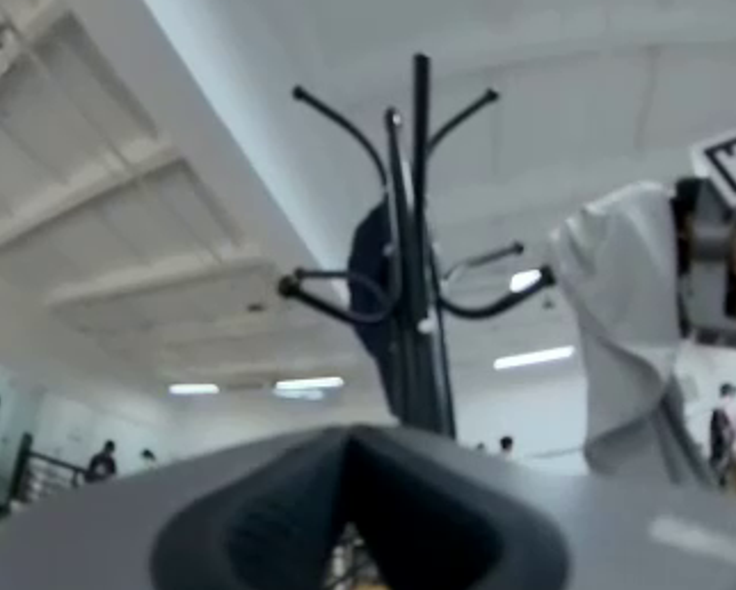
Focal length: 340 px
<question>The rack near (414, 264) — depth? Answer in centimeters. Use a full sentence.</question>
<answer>Along the camera's viewing axis, the rack near (414, 264) is 34.5 cm out.</answer>
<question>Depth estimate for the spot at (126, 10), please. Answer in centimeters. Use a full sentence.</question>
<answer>The depth of the spot at (126, 10) is 56.5 cm.</answer>
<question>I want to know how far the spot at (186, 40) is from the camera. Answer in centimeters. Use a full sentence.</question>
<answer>The camera sees the spot at (186, 40) at a depth of 73.6 cm.</answer>
